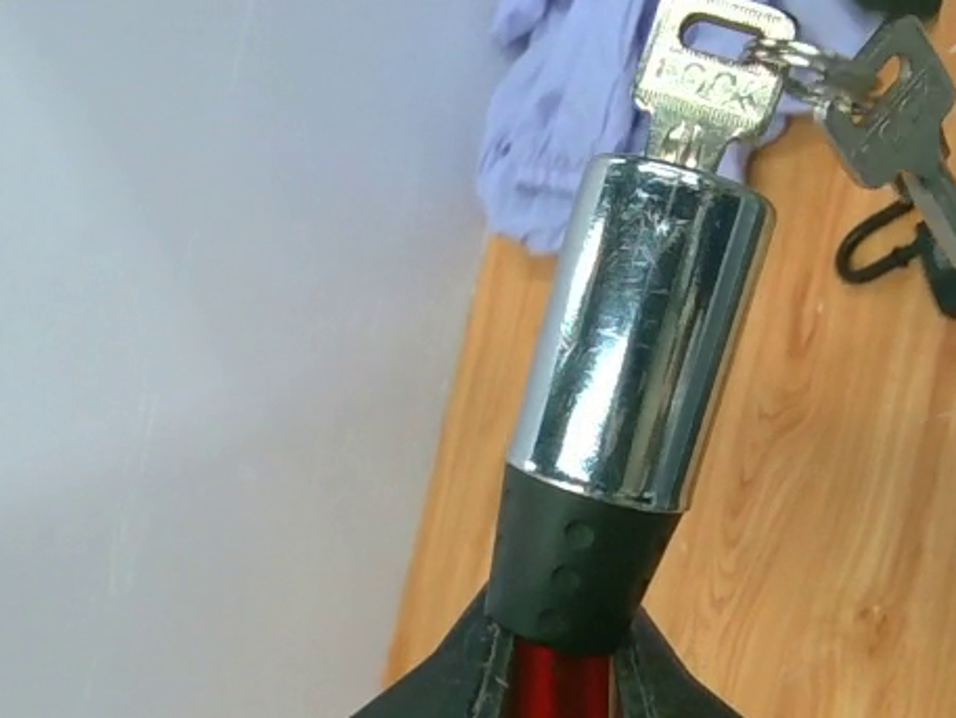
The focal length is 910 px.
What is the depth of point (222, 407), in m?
0.660
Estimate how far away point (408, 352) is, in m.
0.753
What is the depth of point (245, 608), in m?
0.696
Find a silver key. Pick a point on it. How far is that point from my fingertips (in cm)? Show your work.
Where the fingertips would meet: pixel (568, 609), depth ≈ 14.9 cm
Silver key: pixel (708, 95), depth ≈ 10.7 cm
Ahead = object depth − fingertip depth = 10.7 − 14.9 = -4.2 cm
Right of the fingertips ≈ 1.7 cm
Down from the fingertips ≈ -6.6 cm
Total distance = √(ahead² + right² + down²) = √((-4.2)² + 1.7² + (-6.6)²) = 8.0 cm
